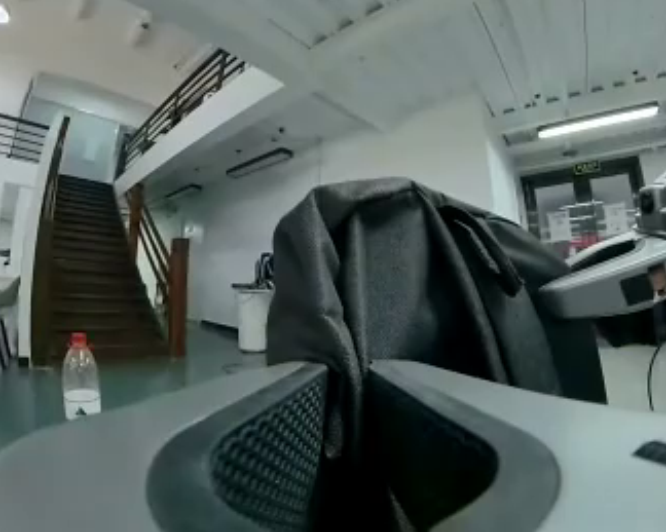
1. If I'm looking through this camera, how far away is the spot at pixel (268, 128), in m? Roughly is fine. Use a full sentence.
Relative to the camera, the spot at pixel (268, 128) sits at a depth of 3.30 m.
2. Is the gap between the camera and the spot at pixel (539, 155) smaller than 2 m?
No
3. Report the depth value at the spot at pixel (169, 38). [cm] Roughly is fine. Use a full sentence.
From the lens, the spot at pixel (169, 38) is about 511 cm away.
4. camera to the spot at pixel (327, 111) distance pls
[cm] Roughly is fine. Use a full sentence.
Seen from the camera, the spot at pixel (327, 111) lies at a depth of 291 cm.
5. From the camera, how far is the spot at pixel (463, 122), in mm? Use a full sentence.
In camera coordinates, the spot at pixel (463, 122) has a depth of 2480 mm.
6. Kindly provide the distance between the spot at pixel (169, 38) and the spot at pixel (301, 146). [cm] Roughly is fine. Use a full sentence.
The vector from the spot at pixel (169, 38) to the spot at pixel (301, 146) has a length of 472 cm.
